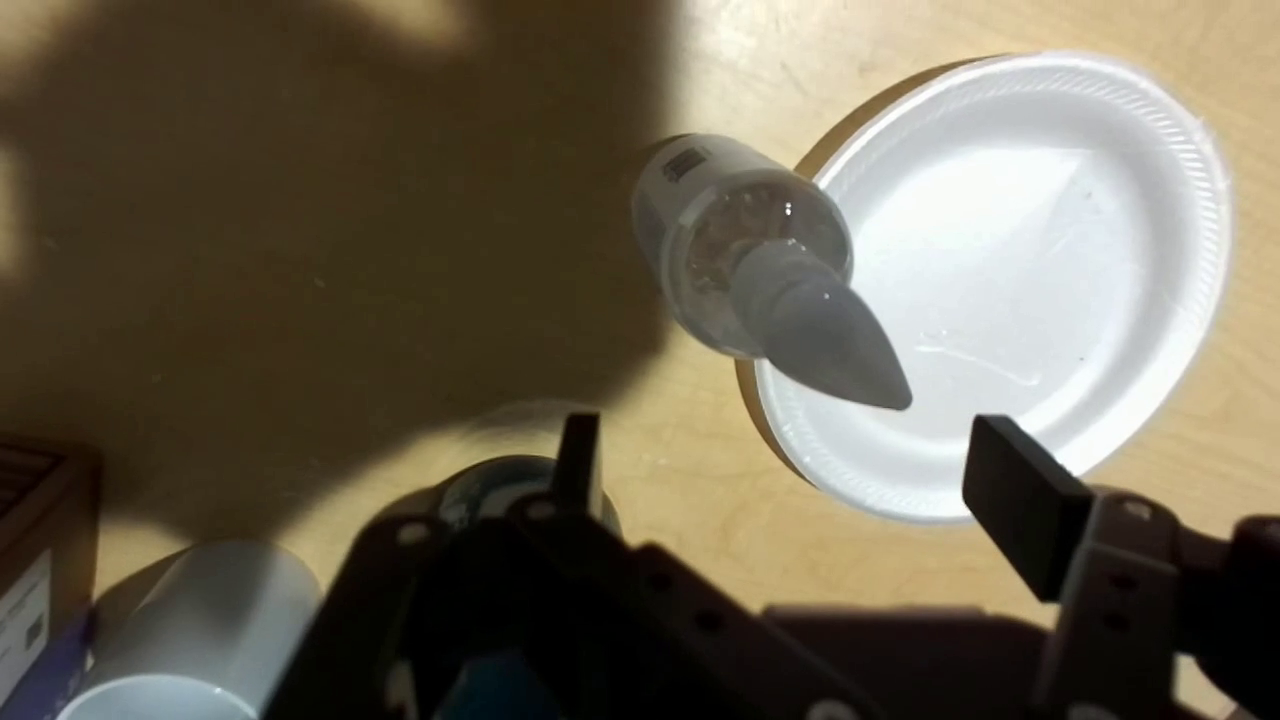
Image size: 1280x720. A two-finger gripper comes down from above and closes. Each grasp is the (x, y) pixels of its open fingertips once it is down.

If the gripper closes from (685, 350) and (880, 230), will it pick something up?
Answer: Yes

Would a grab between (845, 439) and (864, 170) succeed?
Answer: Yes

